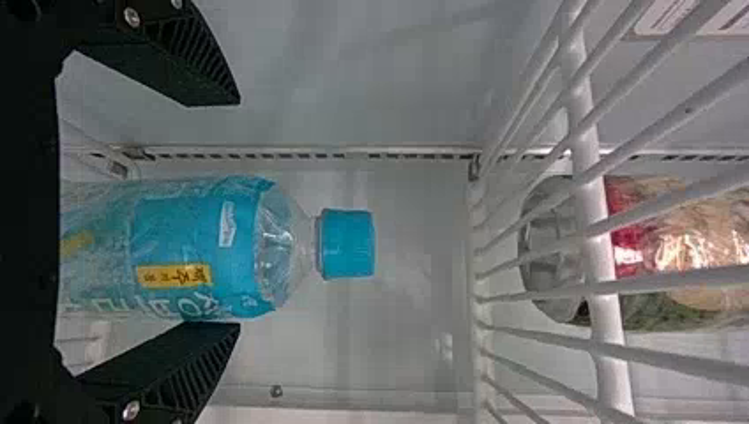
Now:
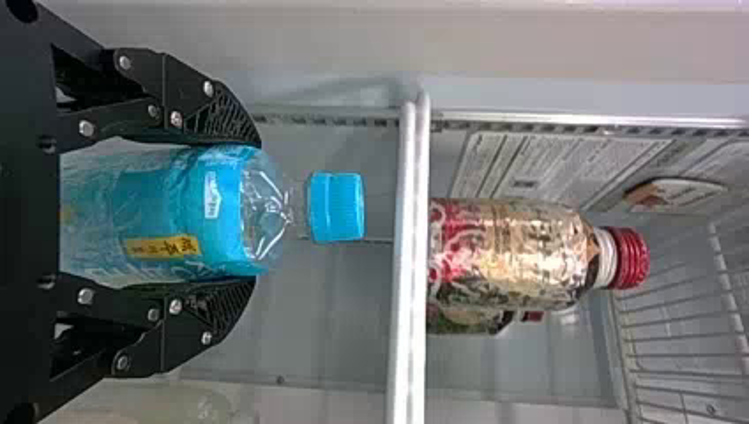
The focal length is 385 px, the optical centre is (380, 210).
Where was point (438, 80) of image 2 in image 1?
out of view
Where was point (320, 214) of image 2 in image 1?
moved
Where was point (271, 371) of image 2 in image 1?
[260, 379]
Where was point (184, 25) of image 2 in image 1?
out of view
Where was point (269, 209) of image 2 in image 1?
moved
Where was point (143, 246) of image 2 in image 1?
moved
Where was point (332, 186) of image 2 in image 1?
moved
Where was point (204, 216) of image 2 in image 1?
moved
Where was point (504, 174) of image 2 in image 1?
out of view
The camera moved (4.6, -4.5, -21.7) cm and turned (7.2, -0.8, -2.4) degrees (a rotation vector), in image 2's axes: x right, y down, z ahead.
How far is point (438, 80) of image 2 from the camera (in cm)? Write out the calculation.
Match in image 1: out of view, so can't triangulate
Depth by eye ≈ 22.6 cm
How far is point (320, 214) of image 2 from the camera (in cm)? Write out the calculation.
Match in image 1: it moved, so can't triangulate
Depth by eye ≈ 17.2 cm
